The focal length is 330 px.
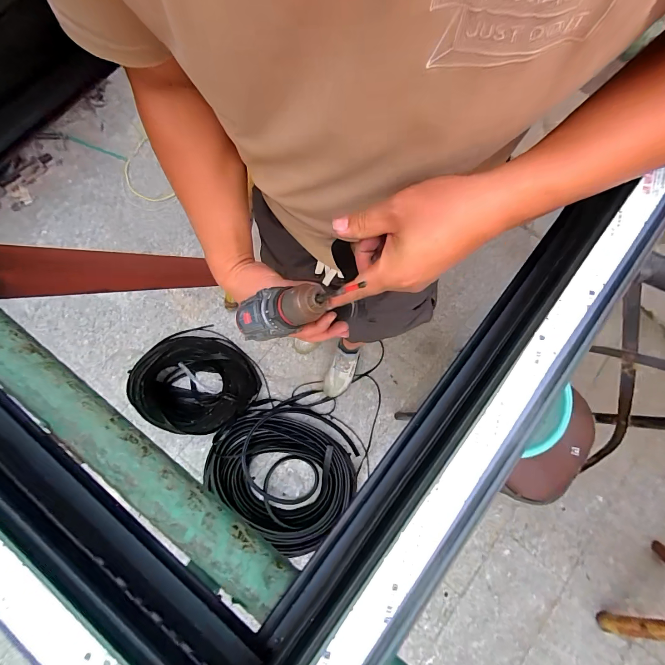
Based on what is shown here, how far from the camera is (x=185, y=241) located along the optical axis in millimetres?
1537

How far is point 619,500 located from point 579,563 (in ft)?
0.97

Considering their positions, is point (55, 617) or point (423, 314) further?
point (423, 314)

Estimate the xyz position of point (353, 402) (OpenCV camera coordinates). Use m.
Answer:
(0.087, 0.296, 1.396)

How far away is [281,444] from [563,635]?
4.198 ft

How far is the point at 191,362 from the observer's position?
140.1cm

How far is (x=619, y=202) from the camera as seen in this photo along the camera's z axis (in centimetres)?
30.5

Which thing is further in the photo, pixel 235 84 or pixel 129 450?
pixel 129 450

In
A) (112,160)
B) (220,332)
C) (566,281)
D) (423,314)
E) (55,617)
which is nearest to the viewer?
(55,617)

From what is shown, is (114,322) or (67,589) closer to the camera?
(67,589)

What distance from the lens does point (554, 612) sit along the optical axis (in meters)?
1.26

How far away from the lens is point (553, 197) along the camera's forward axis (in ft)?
0.84

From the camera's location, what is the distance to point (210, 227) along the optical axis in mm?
434

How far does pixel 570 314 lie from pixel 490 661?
5.213ft

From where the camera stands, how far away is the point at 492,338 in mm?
325

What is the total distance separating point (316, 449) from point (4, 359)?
1.12 m

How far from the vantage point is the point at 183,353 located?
1385 mm

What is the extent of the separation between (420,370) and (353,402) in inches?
12.67

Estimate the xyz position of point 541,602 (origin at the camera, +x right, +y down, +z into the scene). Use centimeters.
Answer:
(80.0, 103.3, 126.8)

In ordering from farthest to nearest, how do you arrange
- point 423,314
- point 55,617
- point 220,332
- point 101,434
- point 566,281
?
point 220,332 → point 423,314 → point 101,434 → point 566,281 → point 55,617

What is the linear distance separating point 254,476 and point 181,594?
1.08 m

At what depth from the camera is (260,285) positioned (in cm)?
46.0

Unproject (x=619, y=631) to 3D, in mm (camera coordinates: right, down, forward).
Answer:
(1035, 1078, 1194)
